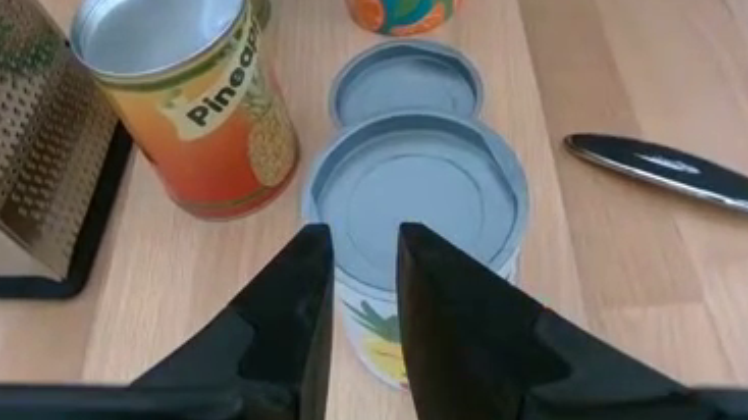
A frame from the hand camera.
**To bring the pale-blue-topped can near x=416, y=196 horizontally closer to the pineapple can near x=182, y=66, is moving it rightward in the image the wrong way?**
yes

**To move the pineapple can near x=182, y=66 farther from the middle of the picture, which way would it have to go, left or right?**
left

